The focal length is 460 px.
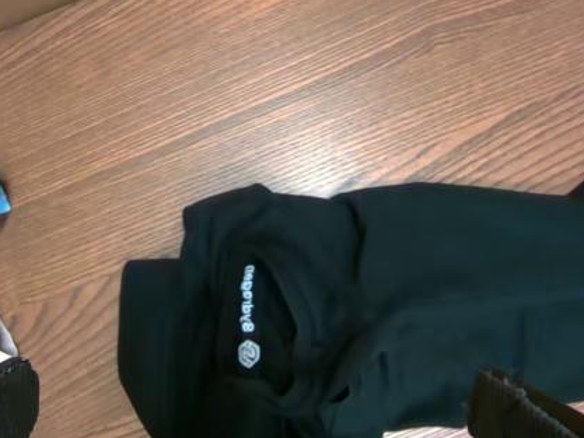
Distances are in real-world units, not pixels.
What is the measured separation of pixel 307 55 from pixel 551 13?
0.228 metres

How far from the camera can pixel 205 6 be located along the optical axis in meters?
0.422

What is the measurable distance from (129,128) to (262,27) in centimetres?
15.5

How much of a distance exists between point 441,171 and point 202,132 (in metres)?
0.218

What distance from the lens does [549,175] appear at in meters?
0.421

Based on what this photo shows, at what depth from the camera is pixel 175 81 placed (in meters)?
0.413

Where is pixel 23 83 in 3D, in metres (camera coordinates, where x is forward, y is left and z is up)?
(0.406, 0.252, 0.127)

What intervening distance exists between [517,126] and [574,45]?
0.310 feet

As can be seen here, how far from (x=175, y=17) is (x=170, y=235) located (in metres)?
0.205

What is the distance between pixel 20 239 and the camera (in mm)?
392

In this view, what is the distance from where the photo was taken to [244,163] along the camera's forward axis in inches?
16.09

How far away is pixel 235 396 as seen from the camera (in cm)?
34.7

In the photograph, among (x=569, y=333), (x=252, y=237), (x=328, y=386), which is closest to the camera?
(x=328, y=386)

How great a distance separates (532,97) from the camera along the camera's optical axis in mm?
427

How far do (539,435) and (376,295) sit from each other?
0.308m

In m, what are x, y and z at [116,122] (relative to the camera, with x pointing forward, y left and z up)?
(0.407, 0.161, 0.089)

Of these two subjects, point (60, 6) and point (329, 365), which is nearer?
point (329, 365)

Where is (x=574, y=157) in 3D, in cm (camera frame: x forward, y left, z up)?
(42.4, -25.1, 5.5)

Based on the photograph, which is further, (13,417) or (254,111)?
(254,111)

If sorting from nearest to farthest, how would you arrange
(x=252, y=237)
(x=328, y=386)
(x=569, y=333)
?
(x=328, y=386) < (x=252, y=237) < (x=569, y=333)

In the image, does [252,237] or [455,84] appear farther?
[455,84]

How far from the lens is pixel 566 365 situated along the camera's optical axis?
0.399m

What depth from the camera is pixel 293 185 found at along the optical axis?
40.9 cm
